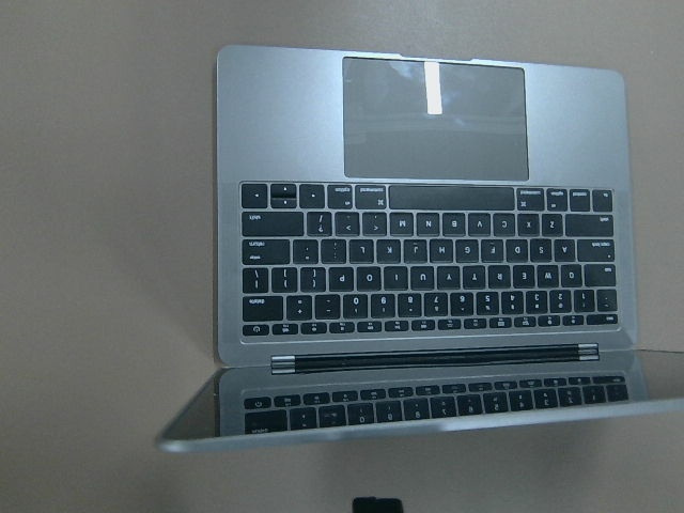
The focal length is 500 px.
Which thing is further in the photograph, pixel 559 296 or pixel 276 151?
pixel 559 296

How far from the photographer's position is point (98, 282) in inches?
12.56

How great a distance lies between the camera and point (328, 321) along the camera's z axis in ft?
1.097

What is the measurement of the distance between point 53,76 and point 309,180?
178 mm

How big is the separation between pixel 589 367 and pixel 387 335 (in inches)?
5.43

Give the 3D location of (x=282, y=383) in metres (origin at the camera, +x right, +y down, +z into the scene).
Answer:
(-0.035, 0.073, 0.294)

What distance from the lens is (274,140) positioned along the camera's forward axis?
0.334 metres

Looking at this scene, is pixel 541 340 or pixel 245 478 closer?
pixel 245 478

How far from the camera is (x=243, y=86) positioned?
1.095ft

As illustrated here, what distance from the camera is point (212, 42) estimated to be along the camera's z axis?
33.9cm

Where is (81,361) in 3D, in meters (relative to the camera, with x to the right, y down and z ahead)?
(-0.165, 0.065, 0.315)

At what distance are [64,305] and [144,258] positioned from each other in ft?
0.186

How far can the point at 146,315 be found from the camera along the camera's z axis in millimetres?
323

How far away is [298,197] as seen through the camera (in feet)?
1.100

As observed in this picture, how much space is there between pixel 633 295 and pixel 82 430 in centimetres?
39.5

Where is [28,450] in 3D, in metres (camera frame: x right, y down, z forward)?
(-0.195, 0.119, 0.307)

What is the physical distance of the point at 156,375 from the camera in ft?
1.056

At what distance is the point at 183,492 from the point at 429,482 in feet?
0.544

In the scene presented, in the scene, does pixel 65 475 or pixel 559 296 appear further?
pixel 559 296

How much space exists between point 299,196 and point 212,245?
0.067 m

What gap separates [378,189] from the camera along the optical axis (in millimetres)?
343
